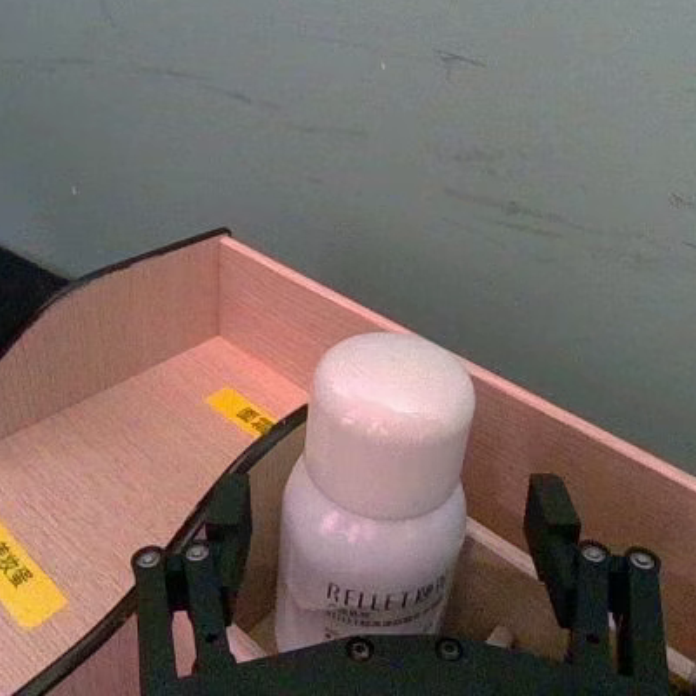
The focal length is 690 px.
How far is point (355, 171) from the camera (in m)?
0.350
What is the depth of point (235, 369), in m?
0.315
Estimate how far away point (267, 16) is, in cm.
34.3
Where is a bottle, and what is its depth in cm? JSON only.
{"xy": [374, 503], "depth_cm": 14.1}
